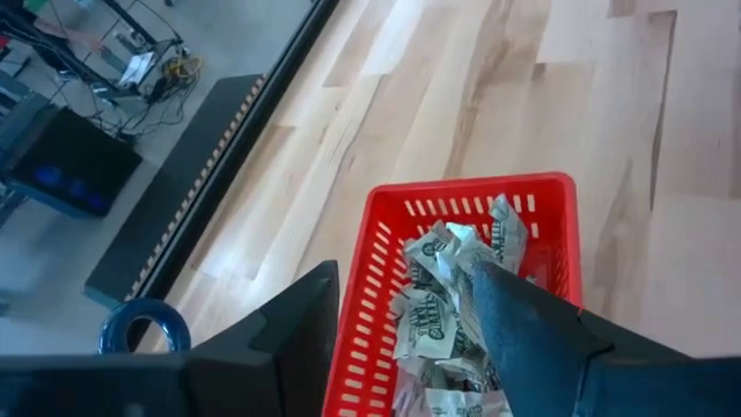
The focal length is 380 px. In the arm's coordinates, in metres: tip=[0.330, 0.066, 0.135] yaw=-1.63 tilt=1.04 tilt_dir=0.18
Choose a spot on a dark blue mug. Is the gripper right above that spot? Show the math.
Dark blue mug: pixel (147, 308)
Spot straight below the gripper: (466, 358)
Offset right in the image ≈ -0.222 m
Offset up in the image ≈ 0.056 m
Image right, in the arm's axes = (cos(yaw), sin(yaw)) = (cos(-1.63), sin(-1.63)) = (-0.059, -0.998)
Image up, in the arm's axes = (-sin(yaw), cos(yaw)) = (0.998, -0.059)
Move = offset right * image right + offset up * image up = -0.222 * (-0.059, -0.998) + 0.056 * (0.998, -0.059) = (0.069, 0.218) m
Goal = tip + move = (0.330, 0.066) + (0.069, 0.218) = (0.399, 0.284) m
Length of the move = sqrt(0.069^2 + 0.218^2) = 0.229 m
Lined up (within 0.02 m)? 0.229 >= 0.02, so no
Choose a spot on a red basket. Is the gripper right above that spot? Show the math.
Red basket: pixel (405, 206)
Spot straight below the gripper: (466, 358)
Offset right in the image ≈ -0.023 m
Offset up in the image ≈ 0.092 m
Image right, in the arm's axes = (cos(yaw), sin(yaw)) = (cos(-1.63), sin(-1.63)) = (-0.059, -0.998)
Image up, in the arm's axes = (-sin(yaw), cos(yaw)) = (0.998, -0.059)
Move = offset right * image right + offset up * image up = -0.023 * (-0.059, -0.998) + 0.092 * (0.998, -0.059) = (0.093, 0.018) m
Goal = tip + move = (0.330, 0.066) + (0.093, 0.018) = (0.423, 0.084) m
Length of the move = sqrt(0.093^2 + 0.018^2) = 0.095 m
Lined up (within 0.02 m)? 0.095 >= 0.02, so no
